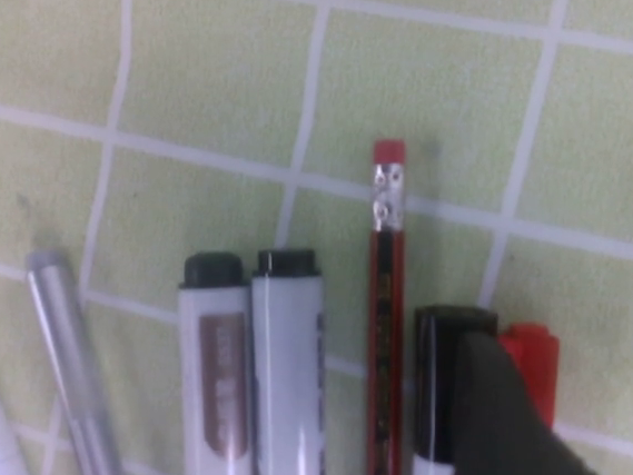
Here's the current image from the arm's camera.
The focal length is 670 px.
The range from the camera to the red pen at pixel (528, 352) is 14.0 cm.
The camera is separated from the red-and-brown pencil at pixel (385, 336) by 15.2 cm.
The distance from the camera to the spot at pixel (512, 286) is 15.0 cm.
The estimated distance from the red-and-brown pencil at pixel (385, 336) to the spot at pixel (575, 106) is 6.5 cm.
